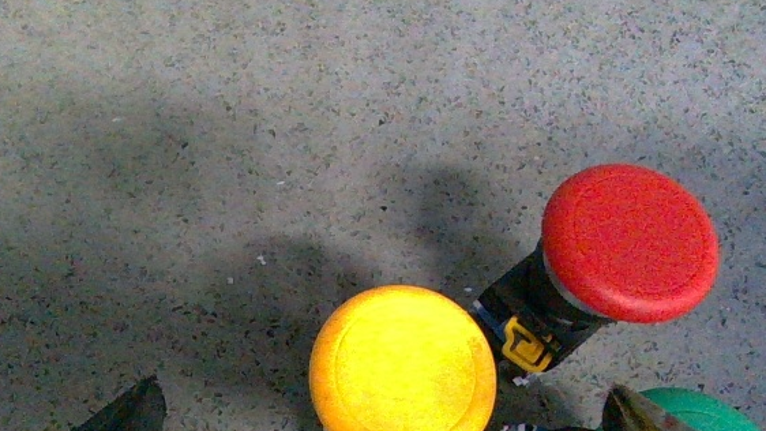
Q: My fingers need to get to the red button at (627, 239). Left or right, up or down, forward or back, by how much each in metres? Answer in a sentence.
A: In the tool frame, the red button at (627, 239) is offset from the fingertips by 0.054m to the right, 0.020m up and 0.026m forward.
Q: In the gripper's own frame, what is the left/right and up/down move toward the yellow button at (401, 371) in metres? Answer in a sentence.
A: In its own frame, the gripper should go toward the yellow button at (401, 371) by 0.005m to the right and 0.002m up.
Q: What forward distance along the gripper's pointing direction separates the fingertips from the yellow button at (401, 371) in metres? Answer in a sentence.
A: To be level with the yellow button at (401, 371), the gripper must still advance 0.005m.
